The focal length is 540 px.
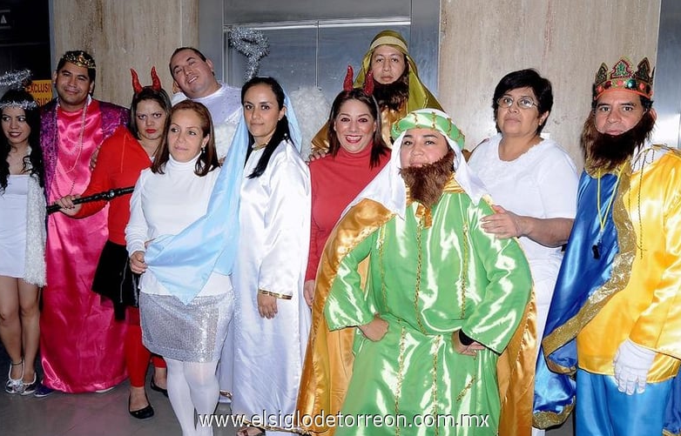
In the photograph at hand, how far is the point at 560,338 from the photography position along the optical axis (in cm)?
237

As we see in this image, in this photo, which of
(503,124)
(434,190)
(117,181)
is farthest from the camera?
(117,181)

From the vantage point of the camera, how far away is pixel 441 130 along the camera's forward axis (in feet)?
7.61

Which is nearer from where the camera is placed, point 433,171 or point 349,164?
point 433,171

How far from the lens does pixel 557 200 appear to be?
256 centimetres

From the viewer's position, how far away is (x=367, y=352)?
7.96 ft

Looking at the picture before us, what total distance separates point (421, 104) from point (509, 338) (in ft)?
5.97

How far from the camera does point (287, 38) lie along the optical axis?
5523mm

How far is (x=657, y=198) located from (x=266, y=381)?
2.10 m

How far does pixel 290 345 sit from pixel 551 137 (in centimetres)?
326

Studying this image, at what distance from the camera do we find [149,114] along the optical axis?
3.43 meters

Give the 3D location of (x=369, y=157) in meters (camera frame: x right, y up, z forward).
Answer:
(0.16, 0.33, 2.94)

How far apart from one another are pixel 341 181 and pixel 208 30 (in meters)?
3.46

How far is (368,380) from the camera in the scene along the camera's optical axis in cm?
238

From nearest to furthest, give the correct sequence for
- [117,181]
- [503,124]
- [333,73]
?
1. [503,124]
2. [117,181]
3. [333,73]

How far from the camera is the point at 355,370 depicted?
2450 mm

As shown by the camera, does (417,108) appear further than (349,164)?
Yes

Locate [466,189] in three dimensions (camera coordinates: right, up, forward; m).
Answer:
(0.53, 0.12, 2.28)

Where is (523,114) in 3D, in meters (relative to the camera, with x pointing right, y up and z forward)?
(0.90, 0.51, 2.65)

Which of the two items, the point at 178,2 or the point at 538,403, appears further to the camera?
the point at 178,2

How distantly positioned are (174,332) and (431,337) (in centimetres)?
133

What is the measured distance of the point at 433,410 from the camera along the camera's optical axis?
233 centimetres

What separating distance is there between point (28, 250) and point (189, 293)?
1.78m
